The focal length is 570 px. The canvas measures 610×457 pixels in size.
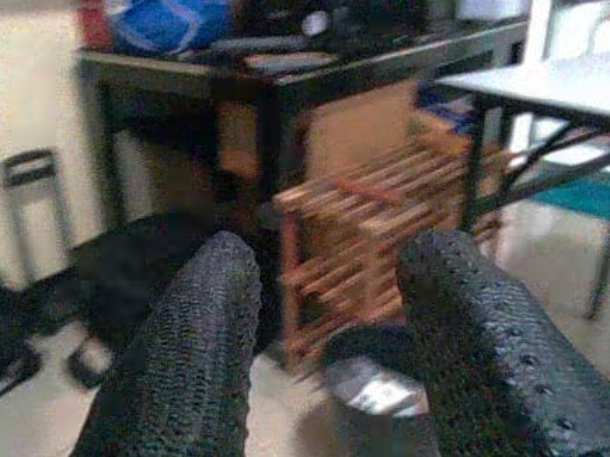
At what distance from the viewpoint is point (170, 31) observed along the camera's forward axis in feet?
3.823

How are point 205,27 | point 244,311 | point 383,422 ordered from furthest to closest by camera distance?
point 205,27 → point 383,422 → point 244,311

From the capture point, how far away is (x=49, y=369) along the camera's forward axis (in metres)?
1.189

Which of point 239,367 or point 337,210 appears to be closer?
point 239,367

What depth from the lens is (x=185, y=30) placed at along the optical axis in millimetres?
1166

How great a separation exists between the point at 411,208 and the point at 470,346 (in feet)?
3.073

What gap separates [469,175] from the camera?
0.922 m

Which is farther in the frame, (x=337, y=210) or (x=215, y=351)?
(x=337, y=210)

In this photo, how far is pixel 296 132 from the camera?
1.064 meters

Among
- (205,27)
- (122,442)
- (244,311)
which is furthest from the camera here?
(205,27)

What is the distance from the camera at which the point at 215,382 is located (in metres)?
0.065

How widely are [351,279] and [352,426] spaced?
11.11 inches

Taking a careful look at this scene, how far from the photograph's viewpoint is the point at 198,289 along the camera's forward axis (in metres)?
0.079

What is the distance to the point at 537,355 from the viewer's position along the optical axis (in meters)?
0.065

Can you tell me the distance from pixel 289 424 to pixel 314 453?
8.4cm

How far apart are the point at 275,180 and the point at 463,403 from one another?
1006mm

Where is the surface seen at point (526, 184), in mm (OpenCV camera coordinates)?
(396, -80, 1025)

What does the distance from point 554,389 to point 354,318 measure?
40.21 inches

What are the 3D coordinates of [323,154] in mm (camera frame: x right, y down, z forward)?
(37, -148, 1136)

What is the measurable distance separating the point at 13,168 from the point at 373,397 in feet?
3.047

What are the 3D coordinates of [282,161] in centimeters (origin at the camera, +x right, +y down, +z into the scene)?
(-4.1, -12.5, 105.5)

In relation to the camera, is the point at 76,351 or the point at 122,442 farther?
the point at 76,351

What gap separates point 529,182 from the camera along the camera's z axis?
103.1 cm
